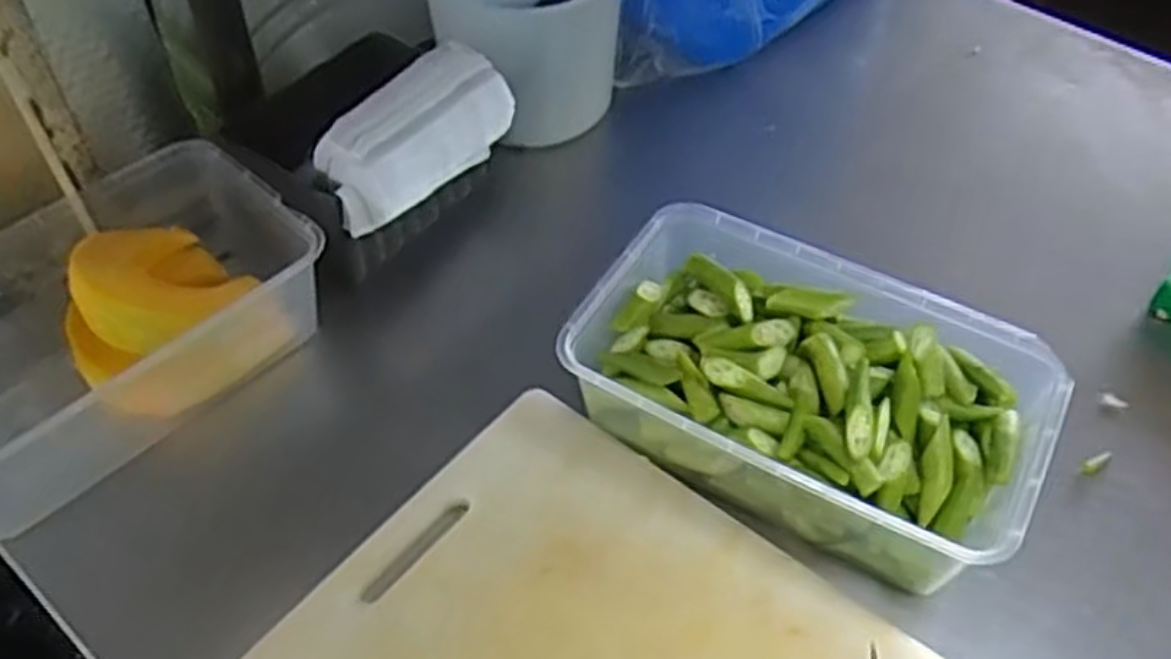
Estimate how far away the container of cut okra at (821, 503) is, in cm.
54.7
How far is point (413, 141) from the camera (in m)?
0.594
